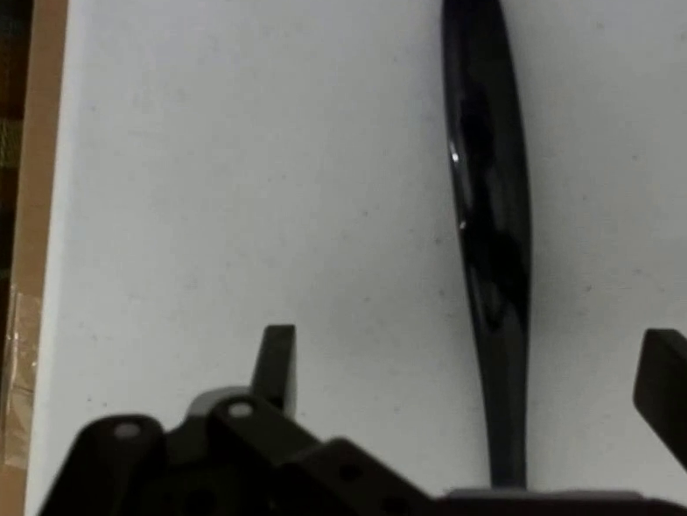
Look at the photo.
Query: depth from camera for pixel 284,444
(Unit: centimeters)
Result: 10.3 centimeters
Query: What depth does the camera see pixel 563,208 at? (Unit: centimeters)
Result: 17.2 centimeters
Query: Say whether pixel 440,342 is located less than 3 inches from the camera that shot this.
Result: no
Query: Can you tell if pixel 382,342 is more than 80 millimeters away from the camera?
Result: yes
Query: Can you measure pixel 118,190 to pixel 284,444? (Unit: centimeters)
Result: 9.6 centimeters
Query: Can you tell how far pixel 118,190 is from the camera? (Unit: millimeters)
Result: 170 millimeters
